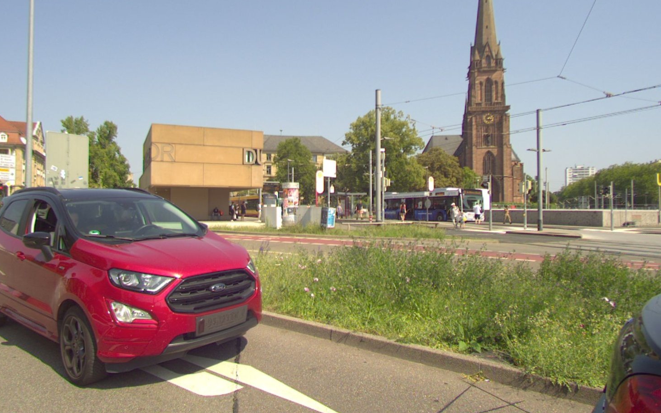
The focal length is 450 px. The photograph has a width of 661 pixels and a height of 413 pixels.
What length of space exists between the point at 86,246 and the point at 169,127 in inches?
1311

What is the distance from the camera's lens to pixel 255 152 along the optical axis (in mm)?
37915

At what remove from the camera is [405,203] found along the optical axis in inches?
1771

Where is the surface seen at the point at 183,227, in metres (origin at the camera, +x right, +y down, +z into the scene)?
(-1.68, 0.24, 5.07)

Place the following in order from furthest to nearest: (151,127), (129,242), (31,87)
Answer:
1. (151,127)
2. (31,87)
3. (129,242)

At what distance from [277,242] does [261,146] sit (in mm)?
21079

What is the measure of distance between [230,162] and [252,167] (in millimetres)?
1961

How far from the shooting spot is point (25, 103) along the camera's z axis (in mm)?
12902

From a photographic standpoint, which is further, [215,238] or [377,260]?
[377,260]

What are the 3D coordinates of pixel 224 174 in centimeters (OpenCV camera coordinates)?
(-873, -254, 3648)

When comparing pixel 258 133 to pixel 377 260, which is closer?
pixel 377 260

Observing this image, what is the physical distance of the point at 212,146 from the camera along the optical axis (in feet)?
119

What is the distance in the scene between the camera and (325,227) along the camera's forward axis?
20539 mm

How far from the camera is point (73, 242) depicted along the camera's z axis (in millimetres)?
3689

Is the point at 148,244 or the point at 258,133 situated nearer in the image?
the point at 148,244

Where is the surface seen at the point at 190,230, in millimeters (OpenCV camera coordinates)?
(-1582, 270, 5010)

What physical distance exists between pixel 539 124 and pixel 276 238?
708 inches

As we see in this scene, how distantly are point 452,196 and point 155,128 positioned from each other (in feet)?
81.4

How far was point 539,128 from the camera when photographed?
1108 inches

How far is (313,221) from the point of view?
73.2 ft

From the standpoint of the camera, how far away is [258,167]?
37.7 meters

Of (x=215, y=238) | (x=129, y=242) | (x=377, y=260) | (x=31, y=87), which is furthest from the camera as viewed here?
(x=31, y=87)

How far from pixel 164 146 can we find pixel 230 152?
17.3 ft
